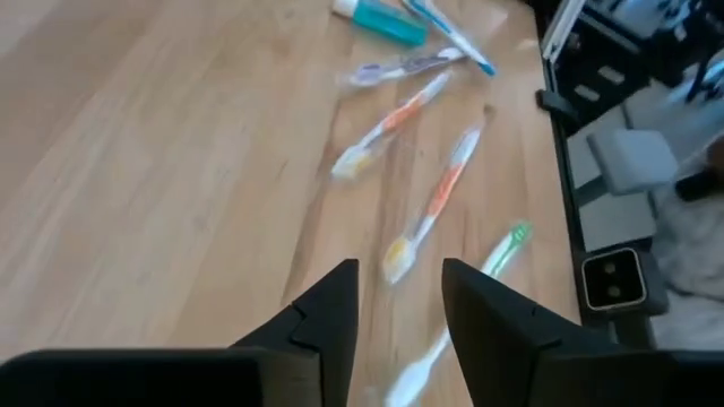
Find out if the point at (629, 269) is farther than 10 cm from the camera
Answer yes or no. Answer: yes
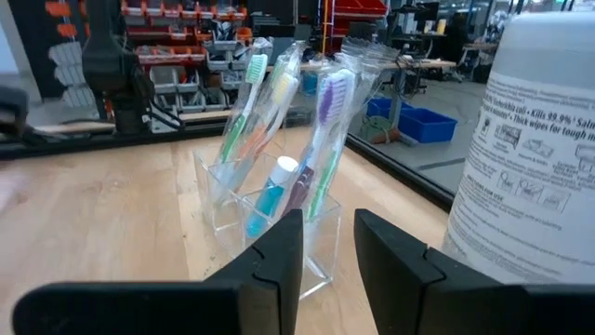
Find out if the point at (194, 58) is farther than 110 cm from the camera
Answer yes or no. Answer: yes
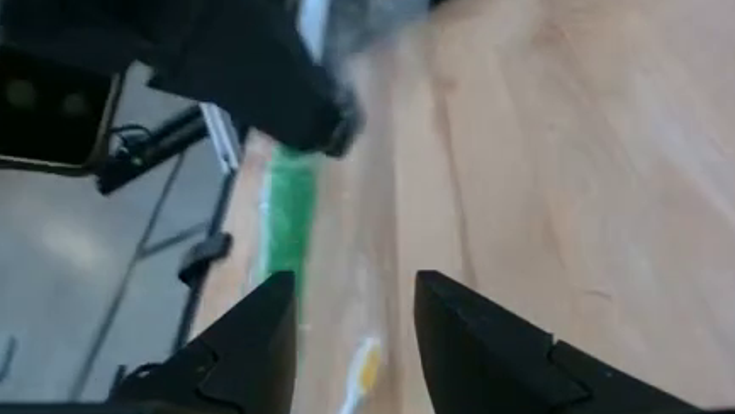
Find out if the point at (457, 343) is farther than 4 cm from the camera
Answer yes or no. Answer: yes
